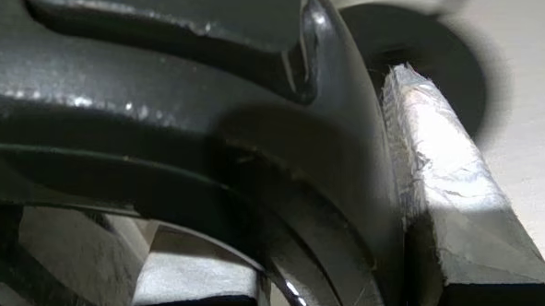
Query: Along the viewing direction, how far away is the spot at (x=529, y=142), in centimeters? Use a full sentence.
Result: The spot at (x=529, y=142) lies at roughly 39.4 cm from the camera.
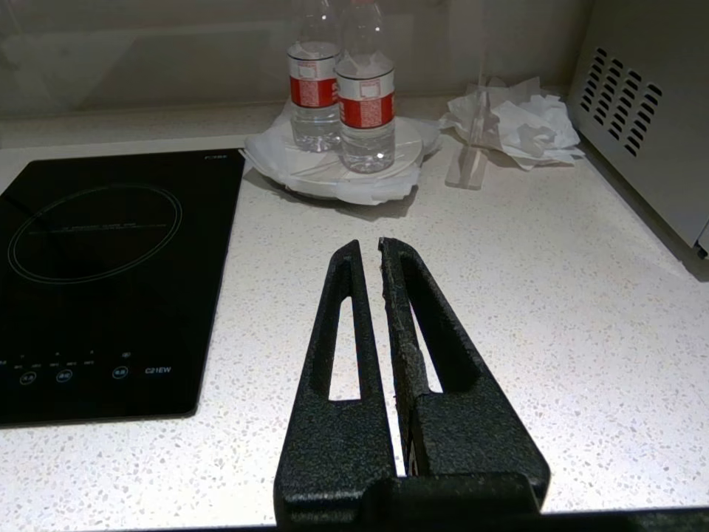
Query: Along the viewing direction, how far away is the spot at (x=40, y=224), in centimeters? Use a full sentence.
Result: The spot at (x=40, y=224) lies at roughly 54.0 cm from the camera.
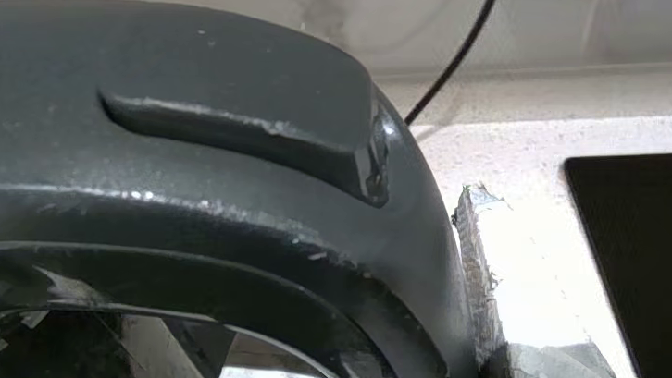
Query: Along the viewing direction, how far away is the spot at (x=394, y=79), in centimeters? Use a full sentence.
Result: The spot at (x=394, y=79) lies at roughly 51.2 cm from the camera.
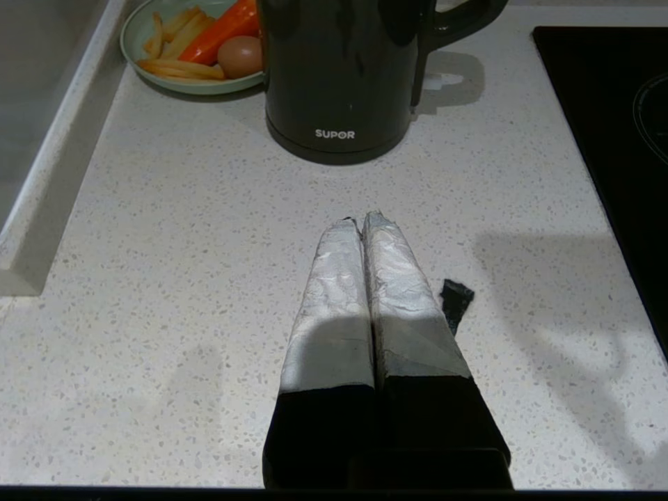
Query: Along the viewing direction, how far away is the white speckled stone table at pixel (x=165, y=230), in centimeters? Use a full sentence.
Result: The white speckled stone table at pixel (x=165, y=230) lies at roughly 37.2 cm from the camera.
